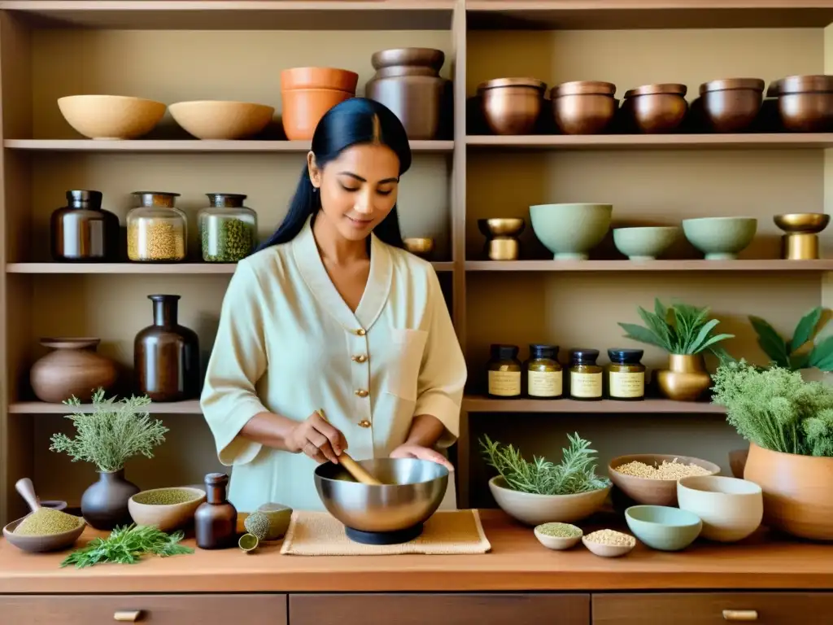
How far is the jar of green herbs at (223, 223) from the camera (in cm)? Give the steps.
Edge pixels: (227, 193), (227, 263)
True span ~ 21.6 cm
Span in the image = 263 - 193 = 70 px
Focal length ~ 790 px
Depth = focal length * true span / span in the image = 790 * 21.6 / 70 = 243.8 cm
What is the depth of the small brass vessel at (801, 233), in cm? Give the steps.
Edge pixels: (773, 220), (830, 220)
True span ~ 17.9 cm
Span in the image = 830 - 773 = 57 px
Depth = focal length * true span / span in the image = 790 * 17.9 / 57 = 248.1 cm
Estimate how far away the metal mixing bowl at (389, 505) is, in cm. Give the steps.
Edge pixels: (316, 490), (448, 478)
True span ~ 26.4 cm
Span in the image = sqrt((448 - 316)**2 + (490 - 478)**2) = 133 px
Depth = focal length * true span / span in the image = 790 * 26.4 / 133 = 156.8 cm
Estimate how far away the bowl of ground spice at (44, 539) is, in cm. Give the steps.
Edge pixels: (2, 533), (83, 531)
True span ~ 16.6 cm
Span in the image = sqrt((83 - 2)**2 + (533 - 531)**2) = 81 px
Depth = focal length * true span / span in the image = 790 * 16.6 / 81 = 161.9 cm
